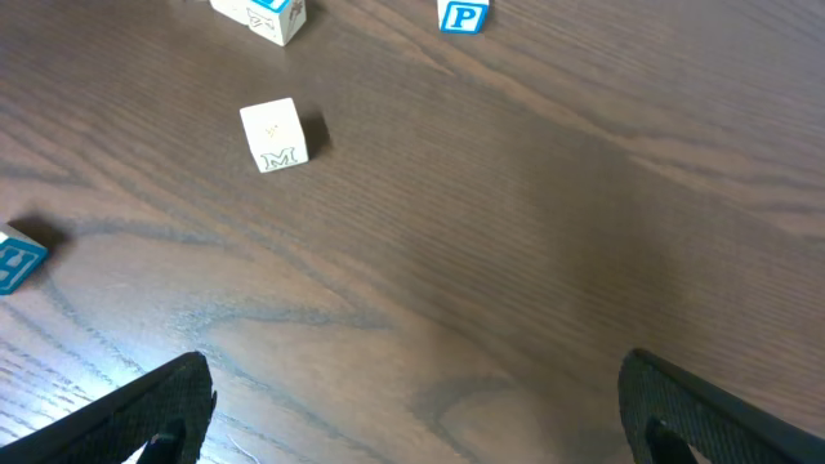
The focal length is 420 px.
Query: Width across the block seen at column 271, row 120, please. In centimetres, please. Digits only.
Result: 2.9
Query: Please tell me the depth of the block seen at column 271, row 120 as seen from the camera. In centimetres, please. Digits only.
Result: 23.9
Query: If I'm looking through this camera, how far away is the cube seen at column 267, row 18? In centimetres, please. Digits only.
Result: 26.9
